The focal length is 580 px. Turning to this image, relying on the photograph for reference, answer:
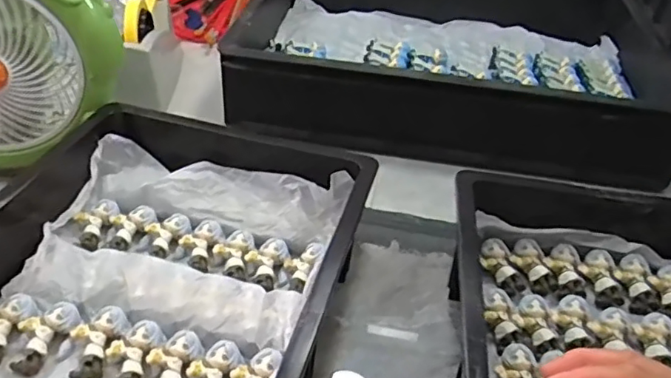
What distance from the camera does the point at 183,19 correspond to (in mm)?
966

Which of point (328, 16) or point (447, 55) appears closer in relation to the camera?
point (447, 55)

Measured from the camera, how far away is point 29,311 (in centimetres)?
49.4

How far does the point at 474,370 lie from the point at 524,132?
36.4 cm

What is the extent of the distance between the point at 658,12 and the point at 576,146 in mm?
437

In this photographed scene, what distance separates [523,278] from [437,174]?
21.3cm

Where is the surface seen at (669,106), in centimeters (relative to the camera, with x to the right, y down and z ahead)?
(35.9, -8.8, 62.2)

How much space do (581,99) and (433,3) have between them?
386 millimetres

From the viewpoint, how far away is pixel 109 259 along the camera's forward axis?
538 millimetres

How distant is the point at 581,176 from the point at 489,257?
20.0 centimetres

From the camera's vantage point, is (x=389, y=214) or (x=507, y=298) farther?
(x=389, y=214)

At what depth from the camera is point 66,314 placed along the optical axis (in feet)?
1.62

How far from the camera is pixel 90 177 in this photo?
0.61m

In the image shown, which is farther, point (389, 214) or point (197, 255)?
point (389, 214)

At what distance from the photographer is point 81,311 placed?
0.51m

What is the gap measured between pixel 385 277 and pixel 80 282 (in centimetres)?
28.7

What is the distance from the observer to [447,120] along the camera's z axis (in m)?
0.72

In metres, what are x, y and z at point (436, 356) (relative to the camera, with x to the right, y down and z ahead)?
(0.089, 0.148, 0.519)

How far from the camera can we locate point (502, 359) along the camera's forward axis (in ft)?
1.60

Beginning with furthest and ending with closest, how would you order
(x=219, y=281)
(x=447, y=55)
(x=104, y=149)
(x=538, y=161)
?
(x=447, y=55) → (x=538, y=161) → (x=104, y=149) → (x=219, y=281)

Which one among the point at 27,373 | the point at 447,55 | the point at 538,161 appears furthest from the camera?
the point at 447,55

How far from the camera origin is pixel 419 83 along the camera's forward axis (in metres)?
0.69

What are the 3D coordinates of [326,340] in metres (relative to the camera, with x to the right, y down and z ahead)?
(-0.008, 0.137, 0.527)
